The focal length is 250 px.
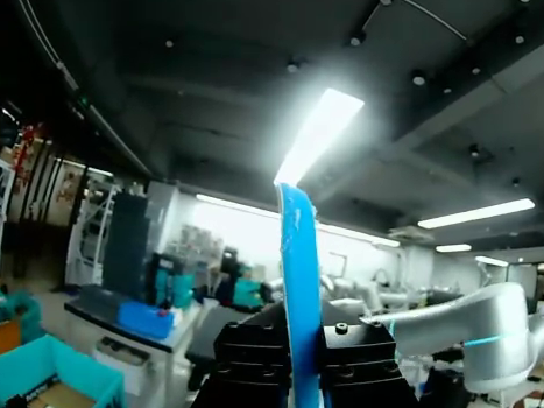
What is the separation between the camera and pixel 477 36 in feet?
3.403

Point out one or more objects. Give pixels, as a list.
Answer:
- insole [299, 314]

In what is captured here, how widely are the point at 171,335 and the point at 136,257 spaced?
590 mm

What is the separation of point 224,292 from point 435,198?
3.991 m

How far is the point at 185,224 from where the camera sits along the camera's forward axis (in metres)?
5.146

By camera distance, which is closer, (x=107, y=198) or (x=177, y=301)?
(x=177, y=301)

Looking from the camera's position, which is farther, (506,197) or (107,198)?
(107,198)

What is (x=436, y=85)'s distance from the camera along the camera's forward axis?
5.513ft

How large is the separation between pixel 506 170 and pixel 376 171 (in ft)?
6.638

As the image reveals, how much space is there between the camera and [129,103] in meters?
3.229

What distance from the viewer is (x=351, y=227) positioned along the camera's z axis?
198.17 inches

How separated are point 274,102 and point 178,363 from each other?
9.029 ft

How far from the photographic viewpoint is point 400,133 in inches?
88.63

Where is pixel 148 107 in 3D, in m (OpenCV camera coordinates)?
(-2.057, -1.562, 3.457)

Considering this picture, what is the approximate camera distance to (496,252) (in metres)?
3.997

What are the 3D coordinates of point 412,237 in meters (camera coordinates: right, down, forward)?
(3.222, 0.752, 4.975)

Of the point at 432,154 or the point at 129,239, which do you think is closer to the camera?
the point at 129,239

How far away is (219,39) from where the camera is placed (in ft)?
6.636
